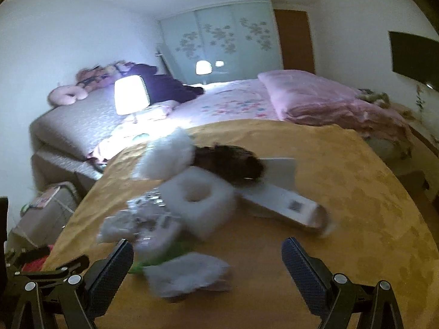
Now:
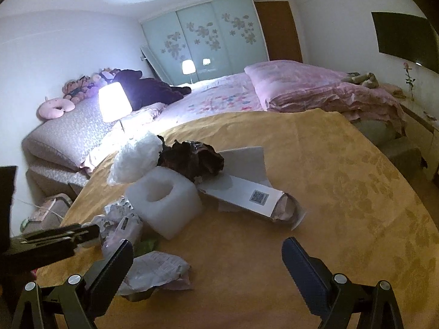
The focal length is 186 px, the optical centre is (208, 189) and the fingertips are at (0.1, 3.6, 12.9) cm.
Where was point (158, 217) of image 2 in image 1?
[199, 217]
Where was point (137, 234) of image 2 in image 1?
[176, 234]
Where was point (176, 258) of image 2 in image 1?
[217, 259]
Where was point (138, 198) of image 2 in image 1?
[175, 196]
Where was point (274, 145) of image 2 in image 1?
[298, 157]
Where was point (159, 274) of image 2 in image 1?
[202, 274]
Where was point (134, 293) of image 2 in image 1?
[178, 294]
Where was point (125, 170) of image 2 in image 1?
[158, 166]
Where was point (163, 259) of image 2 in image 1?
[204, 260]
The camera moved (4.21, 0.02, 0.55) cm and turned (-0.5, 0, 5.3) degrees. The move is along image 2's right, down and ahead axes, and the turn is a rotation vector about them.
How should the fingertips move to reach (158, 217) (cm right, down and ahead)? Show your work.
Same point in image 1: (199, 217)
Lens distortion: small
Corrected for the turn = (199, 217) rotated by (0.5, 0, -5.3) degrees = (202, 216)
Parallax in x = 202 - 158 = 44 px
Pixels from centre = 202 - 208 = -6 px
Depth = (focal length * move right - pixels from centre * move ahead) / parallax = (186 * 4.21 - (-6) * 0.55) / 44 = (783.06 - (-3.3)) / 44 = 786.36 / 44 = 17.9 cm
Right of the camera = (x - centre x) * depth / focal length = (158 - 208) * 17.9 / 186 = -4.8 cm
Down from the camera = (y - centre y) * depth / focal length = (217 - 189) * 17.9 / 186 = 2.7 cm
Offset = (right, down, depth) - fingertips = (-4.8, 2.7, 17.9) - (0.1, 3.6, 12.9) = (-4.9, -0.9, 5.0) cm
Would closing now pinch that exact spot? no
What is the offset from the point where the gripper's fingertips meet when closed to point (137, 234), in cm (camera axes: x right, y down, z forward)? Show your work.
Same point in image 1: (176, 234)
Lens distortion: too large to triangulate
Depth ≈ 16.3 cm
Right of the camera ≈ -6.7 cm
Down from the camera ≈ 4.2 cm
Offset = (right, down, depth) - fingertips = (-6.7, 4.2, 16.3) - (0.1, 3.6, 12.9) = (-6.8, 0.6, 3.4) cm
Would closing now pinch that exact spot? no
